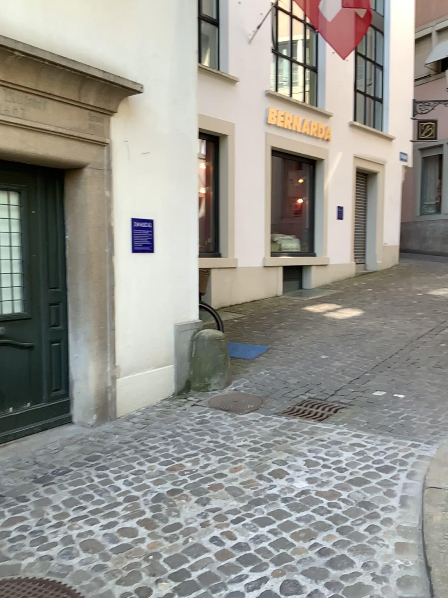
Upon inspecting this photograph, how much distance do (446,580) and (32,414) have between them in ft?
9.94

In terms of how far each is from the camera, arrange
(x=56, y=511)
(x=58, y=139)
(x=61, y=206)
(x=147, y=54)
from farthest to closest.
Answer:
(x=147, y=54) → (x=61, y=206) → (x=58, y=139) → (x=56, y=511)

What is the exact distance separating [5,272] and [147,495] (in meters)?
1.91

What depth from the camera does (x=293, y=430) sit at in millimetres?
4074

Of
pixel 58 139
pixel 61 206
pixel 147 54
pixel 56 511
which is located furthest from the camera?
pixel 147 54

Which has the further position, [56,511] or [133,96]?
[133,96]

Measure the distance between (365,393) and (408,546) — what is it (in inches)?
93.0

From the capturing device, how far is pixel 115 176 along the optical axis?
14.6 feet

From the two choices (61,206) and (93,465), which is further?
(61,206)

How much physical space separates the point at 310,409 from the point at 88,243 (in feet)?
7.01

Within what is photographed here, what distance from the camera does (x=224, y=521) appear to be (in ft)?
9.11

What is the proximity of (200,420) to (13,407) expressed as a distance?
4.54 ft

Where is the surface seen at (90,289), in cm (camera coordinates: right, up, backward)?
(-100, 7, -430)

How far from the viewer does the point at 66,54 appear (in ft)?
12.6

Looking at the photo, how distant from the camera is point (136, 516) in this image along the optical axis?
2.87m

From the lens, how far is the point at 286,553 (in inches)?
97.8

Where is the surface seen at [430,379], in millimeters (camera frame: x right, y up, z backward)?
(1798, -708, -4996)

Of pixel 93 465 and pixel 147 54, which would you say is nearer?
pixel 93 465

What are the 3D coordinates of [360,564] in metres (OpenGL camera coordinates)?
(0.57, -1.11, -2.39)

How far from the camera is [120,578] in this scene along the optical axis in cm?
235

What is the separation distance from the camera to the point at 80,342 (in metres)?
4.33

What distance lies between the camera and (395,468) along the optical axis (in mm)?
3304

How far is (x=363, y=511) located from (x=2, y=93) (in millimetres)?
3180
